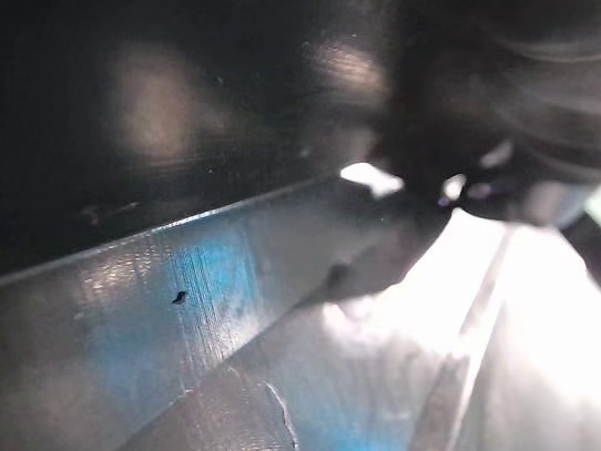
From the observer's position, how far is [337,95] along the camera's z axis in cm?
10.4

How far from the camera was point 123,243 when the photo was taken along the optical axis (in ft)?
0.207

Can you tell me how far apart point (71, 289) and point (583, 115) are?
9.5 centimetres

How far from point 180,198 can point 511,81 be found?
0.067 meters

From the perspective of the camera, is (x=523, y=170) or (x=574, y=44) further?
(x=523, y=170)

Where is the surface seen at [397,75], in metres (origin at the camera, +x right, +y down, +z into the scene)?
(0.019, -0.029, 0.066)

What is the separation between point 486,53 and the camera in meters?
0.057

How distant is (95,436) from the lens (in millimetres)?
52

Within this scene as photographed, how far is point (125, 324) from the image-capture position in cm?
5.8

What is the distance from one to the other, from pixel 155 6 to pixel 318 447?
0.085 metres

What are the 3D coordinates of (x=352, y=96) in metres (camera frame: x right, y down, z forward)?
(0.013, -0.032, 0.085)

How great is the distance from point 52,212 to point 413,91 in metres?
0.067

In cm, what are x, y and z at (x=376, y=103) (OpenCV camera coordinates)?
(1.8, -2.8, 7.9)

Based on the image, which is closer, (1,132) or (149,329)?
(1,132)

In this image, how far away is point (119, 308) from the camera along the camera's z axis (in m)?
0.058

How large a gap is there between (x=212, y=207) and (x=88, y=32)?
0.043 metres

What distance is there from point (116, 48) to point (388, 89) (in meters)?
0.050

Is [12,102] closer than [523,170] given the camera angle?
Yes

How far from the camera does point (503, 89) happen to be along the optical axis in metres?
0.064

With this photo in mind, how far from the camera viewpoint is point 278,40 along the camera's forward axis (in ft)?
0.211

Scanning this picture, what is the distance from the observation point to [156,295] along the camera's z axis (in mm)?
63
